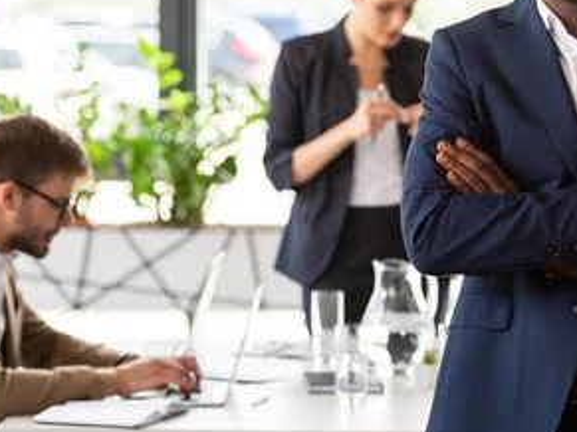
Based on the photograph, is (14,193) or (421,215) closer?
(421,215)

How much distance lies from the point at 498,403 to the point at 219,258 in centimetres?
353

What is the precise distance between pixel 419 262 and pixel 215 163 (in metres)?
3.70

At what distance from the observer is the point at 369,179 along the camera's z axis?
4.42m

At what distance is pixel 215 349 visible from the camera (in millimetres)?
4025

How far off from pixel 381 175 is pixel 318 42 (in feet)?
1.30

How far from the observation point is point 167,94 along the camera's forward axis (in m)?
6.35

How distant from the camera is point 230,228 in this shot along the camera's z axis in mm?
5996

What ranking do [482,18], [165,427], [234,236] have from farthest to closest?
1. [234,236]
2. [165,427]
3. [482,18]

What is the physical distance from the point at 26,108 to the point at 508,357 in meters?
4.03

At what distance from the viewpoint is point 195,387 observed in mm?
3413

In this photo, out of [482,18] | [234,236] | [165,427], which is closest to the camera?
[482,18]

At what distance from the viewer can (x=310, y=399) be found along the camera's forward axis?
344cm

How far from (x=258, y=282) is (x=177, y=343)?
1985 mm

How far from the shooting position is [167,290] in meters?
6.01

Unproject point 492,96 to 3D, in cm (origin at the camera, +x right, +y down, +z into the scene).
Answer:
(26, -15, 235)

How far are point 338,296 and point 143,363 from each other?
47cm

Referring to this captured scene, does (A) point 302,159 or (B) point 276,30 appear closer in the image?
(A) point 302,159

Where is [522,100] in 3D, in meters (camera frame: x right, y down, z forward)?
(0.30, -0.15, 2.33)

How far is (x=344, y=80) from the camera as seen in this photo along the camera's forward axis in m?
4.55

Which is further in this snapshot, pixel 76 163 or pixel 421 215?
pixel 76 163

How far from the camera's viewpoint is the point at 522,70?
7.64ft

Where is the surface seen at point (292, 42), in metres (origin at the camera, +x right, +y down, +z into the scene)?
(0.01, -0.43, 4.58)
